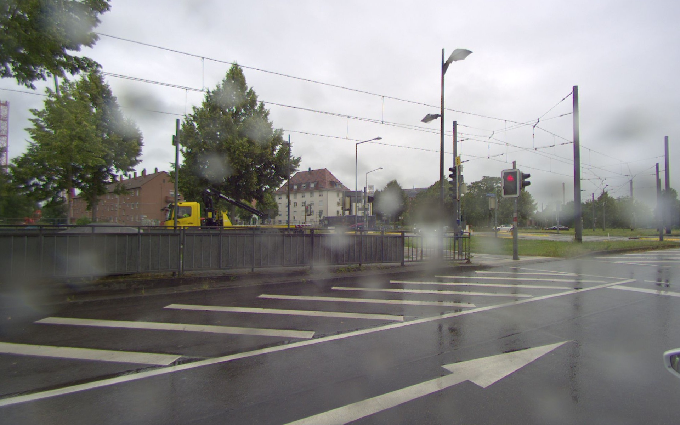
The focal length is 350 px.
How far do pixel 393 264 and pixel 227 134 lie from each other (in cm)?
2161

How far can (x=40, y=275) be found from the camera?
578 cm

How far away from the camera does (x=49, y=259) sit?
5805mm

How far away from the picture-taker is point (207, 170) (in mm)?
27995

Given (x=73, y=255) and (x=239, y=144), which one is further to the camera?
(x=239, y=144)

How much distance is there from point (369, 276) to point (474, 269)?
3296mm

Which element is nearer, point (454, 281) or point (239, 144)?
point (454, 281)

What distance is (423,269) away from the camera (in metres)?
9.21

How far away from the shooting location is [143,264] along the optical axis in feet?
21.6

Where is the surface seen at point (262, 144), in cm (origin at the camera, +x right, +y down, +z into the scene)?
(-709, -600, 3098)

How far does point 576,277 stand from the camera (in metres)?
8.51

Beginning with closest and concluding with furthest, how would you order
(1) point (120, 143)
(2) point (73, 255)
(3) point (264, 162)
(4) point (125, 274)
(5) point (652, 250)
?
(2) point (73, 255) → (4) point (125, 274) → (5) point (652, 250) → (1) point (120, 143) → (3) point (264, 162)

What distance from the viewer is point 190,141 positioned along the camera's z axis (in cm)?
2798

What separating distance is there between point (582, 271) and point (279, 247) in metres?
8.14

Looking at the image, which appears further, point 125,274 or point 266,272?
point 266,272

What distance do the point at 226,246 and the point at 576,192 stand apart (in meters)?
19.9

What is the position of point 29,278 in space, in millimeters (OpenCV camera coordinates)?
(-5259, 1021, 5853)

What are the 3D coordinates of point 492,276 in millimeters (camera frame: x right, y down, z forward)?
(3752, 1461, 8713)

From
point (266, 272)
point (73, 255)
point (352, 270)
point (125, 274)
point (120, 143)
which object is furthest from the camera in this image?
point (120, 143)

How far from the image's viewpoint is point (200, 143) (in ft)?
92.5

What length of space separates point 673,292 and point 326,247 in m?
7.25

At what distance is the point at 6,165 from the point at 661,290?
3183 cm

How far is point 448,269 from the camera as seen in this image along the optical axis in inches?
382
